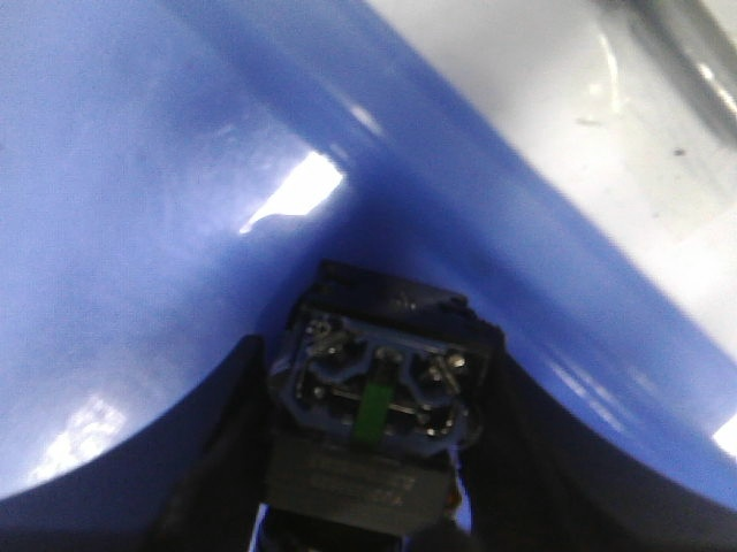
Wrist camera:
Looking at this photo, what's the depth of the spot at (203, 350)?
=> 5.0 inches
is the spot at (623, 199) further away than 9 inches from cam
=> nope
Quick one: depth of the spot at (548, 171)?
=> 4.5 inches
Give an estimate of the distance between the spot at (115, 74) and the spot at (623, 199).
=> 4.1 inches
Could you estimate how far the spot at (28, 235) is from the camera?
=> 4.8 inches
Measure the spot at (28, 235) to the spot at (203, 350), straight line.
=> 1.7 inches
Tell me the distance from the camera to the spot at (303, 211).
=> 4.6 inches
